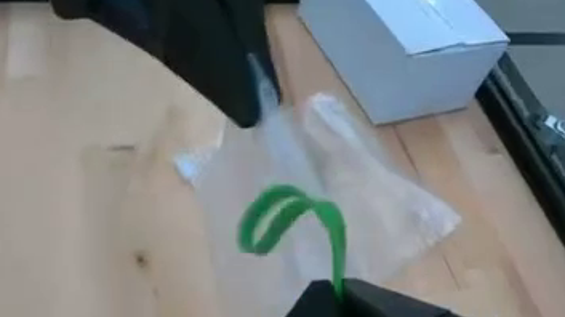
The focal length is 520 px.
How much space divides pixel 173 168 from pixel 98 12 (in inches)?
8.72

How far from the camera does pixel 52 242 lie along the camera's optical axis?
1.070 feet

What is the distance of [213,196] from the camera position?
1.217 ft

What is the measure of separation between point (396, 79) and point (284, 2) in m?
0.178

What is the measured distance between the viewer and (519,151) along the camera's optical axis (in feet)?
1.483

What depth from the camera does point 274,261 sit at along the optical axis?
345mm

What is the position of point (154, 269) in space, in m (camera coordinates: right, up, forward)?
(-0.082, -0.071, 0.327)

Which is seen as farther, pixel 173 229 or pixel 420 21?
pixel 420 21

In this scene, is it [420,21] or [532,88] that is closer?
[420,21]

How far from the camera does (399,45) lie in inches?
15.67

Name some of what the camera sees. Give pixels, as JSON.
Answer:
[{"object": "green rubber band", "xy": [288, 224]}]

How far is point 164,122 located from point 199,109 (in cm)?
3.2

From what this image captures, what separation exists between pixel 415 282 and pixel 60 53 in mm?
335

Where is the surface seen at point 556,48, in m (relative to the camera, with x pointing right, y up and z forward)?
(1.008, 0.400, 1.949)

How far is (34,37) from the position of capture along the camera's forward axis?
44.2 cm

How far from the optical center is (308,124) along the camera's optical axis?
432 millimetres

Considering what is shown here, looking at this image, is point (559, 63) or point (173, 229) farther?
point (559, 63)

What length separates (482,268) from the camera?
37.5 cm
